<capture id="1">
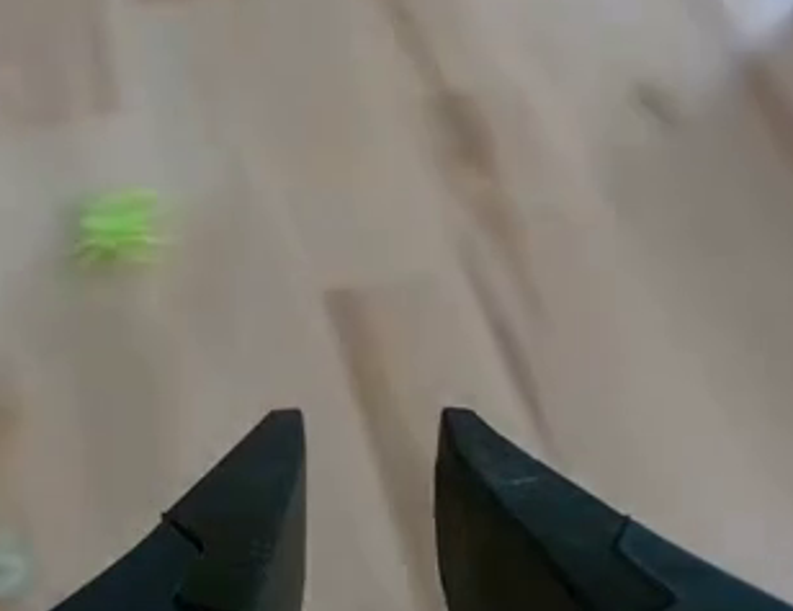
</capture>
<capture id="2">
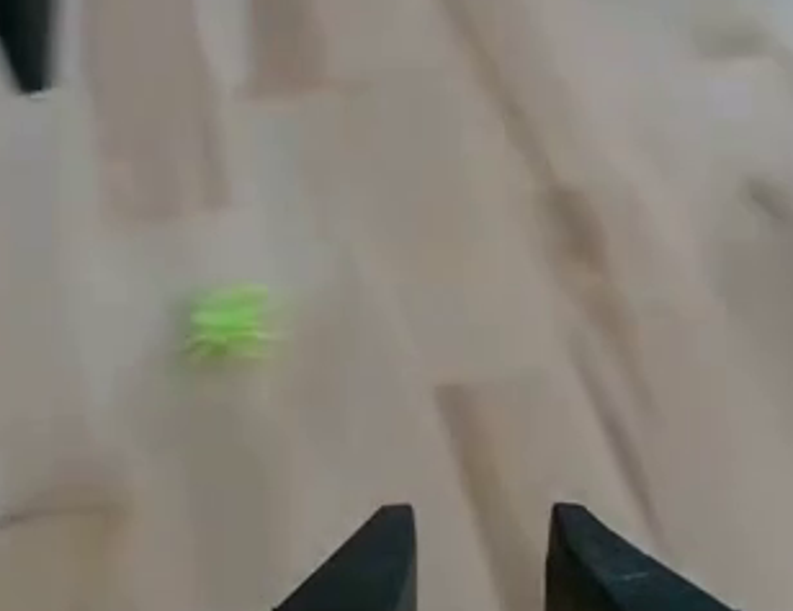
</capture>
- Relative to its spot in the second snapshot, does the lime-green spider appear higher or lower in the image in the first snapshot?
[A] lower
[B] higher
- [B]
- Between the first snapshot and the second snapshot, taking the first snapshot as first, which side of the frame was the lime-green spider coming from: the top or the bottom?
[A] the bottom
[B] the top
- [B]
